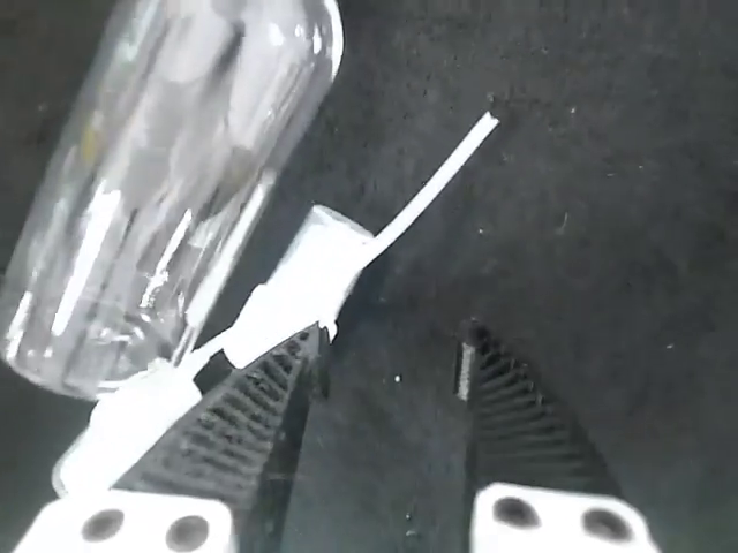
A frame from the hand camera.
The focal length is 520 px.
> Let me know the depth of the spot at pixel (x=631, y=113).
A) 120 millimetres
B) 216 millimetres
A) 120 millimetres
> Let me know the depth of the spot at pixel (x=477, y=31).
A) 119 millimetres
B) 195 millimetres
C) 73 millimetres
A) 119 millimetres
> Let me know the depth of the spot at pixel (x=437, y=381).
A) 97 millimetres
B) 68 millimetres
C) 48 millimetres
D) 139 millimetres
D) 139 millimetres
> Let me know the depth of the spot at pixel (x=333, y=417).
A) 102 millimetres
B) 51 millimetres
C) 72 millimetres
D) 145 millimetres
D) 145 millimetres
